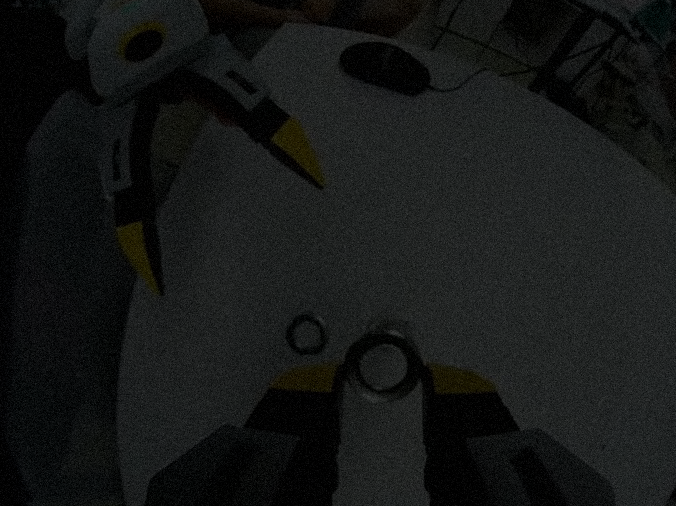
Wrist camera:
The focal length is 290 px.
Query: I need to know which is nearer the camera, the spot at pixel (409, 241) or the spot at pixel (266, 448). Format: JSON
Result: {"answer": "spot at pixel (266, 448)"}
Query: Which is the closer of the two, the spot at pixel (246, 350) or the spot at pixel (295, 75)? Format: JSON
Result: {"answer": "spot at pixel (246, 350)"}
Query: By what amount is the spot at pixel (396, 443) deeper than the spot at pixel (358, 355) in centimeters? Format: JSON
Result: {"answer_cm": 8.0}
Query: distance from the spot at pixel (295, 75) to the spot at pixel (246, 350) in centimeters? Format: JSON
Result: {"answer_cm": 30.0}
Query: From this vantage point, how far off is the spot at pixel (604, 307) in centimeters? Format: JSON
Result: {"answer_cm": 22.5}
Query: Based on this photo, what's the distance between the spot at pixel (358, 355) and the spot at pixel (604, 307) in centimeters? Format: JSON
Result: {"answer_cm": 32.4}
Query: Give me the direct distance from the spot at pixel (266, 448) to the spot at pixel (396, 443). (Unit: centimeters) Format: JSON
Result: {"answer_cm": 20.2}
